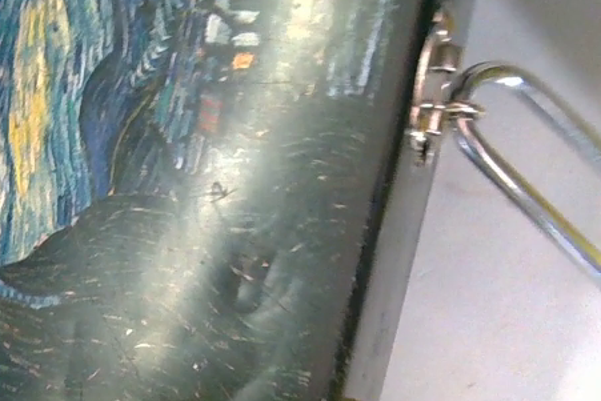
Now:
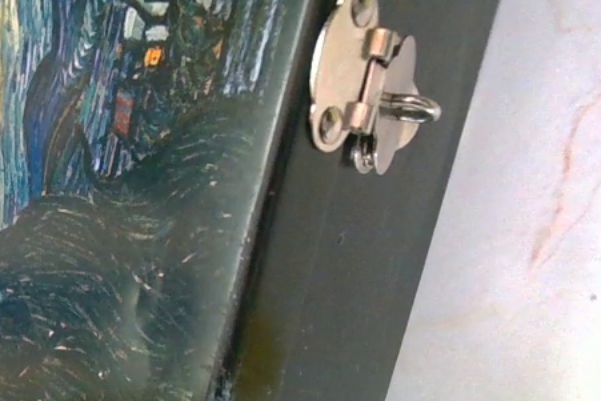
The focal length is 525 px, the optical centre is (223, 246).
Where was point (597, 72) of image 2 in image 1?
hidden
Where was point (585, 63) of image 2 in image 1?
hidden
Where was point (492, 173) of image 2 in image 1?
hidden
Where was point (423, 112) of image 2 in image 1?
moved
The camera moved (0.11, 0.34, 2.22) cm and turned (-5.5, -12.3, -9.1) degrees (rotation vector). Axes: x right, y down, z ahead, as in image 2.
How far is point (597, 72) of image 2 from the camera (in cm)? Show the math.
Same point in image 1: hidden, so can't triangulate
Depth: about 11.7 cm
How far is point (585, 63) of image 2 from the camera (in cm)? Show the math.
Same point in image 1: hidden, so can't triangulate
Depth: about 11.8 cm
